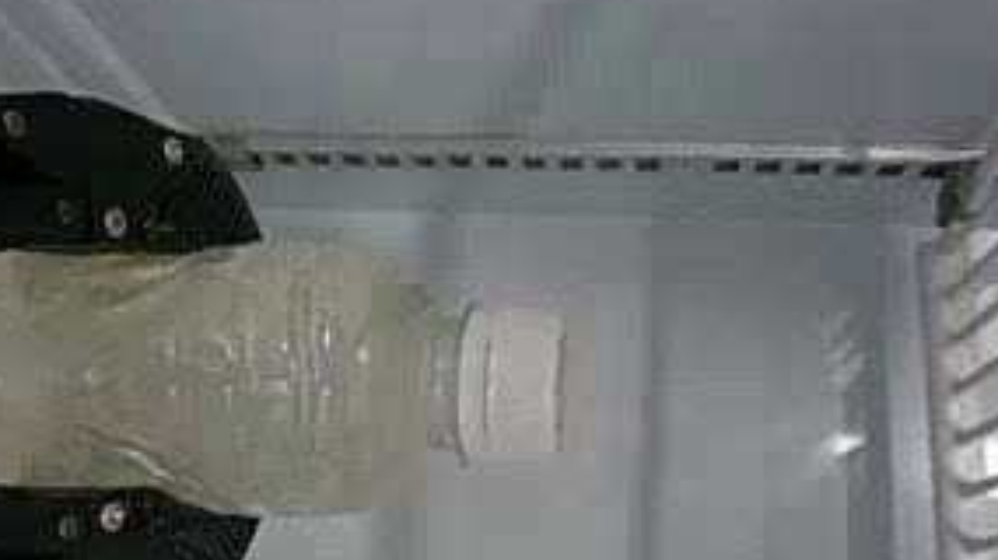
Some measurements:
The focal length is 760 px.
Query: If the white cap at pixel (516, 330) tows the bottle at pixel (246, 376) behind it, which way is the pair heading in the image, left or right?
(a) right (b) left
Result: (a)
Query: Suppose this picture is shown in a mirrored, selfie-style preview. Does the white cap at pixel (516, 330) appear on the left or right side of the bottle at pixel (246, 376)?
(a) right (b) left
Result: (b)
